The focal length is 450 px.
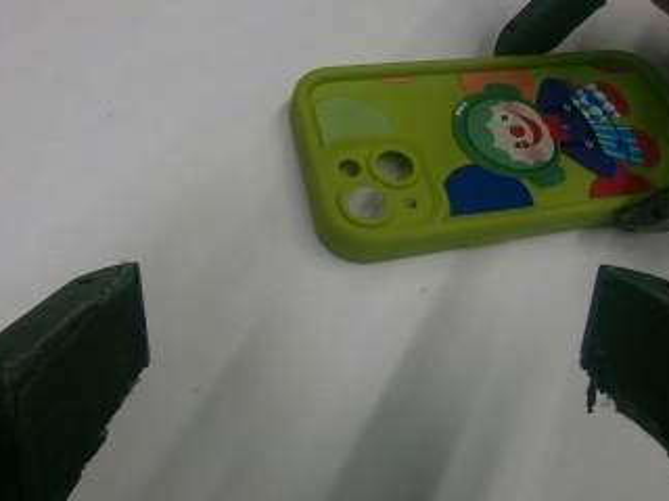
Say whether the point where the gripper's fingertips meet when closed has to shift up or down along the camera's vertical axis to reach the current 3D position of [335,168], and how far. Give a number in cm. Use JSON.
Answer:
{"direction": "up", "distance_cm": 3.3}

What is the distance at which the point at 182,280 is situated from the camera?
0.133 m

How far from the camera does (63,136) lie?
0.153m

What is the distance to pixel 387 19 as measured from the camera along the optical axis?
20.3 cm

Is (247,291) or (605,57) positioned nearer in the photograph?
(247,291)

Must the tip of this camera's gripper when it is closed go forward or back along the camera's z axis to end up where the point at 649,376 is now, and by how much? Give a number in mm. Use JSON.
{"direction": "back", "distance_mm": 42}

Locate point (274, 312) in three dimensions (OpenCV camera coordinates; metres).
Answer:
(-0.017, 0.018, 0.132)

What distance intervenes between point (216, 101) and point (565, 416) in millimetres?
155

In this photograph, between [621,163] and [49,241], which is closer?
[49,241]

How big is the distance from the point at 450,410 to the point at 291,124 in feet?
0.349

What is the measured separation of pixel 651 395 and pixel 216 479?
9.3 cm

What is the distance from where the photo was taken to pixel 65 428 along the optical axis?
6.4cm

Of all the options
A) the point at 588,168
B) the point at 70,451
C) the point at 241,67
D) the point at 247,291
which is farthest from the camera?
the point at 241,67

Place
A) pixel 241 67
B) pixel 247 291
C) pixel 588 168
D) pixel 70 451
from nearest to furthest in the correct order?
pixel 70 451
pixel 247 291
pixel 588 168
pixel 241 67

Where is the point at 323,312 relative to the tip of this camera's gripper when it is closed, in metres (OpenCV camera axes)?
(-0.011, 0.012, 0.021)

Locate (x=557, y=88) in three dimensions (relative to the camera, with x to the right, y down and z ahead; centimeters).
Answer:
(8.5, -6.2, 17.3)

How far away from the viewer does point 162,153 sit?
0.505ft

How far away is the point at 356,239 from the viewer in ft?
0.438

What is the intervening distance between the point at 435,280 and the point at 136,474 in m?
0.098

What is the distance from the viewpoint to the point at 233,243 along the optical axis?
141mm

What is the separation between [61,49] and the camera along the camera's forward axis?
0.172 m

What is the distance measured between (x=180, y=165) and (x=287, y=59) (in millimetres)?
67

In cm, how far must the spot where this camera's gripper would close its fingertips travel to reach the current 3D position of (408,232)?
2.9

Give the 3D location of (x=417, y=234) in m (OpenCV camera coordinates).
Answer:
(0.024, -0.005, 0.136)

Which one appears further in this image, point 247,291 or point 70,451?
point 247,291

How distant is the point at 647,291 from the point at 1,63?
8.35 inches

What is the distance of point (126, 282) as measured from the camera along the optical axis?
7.9cm
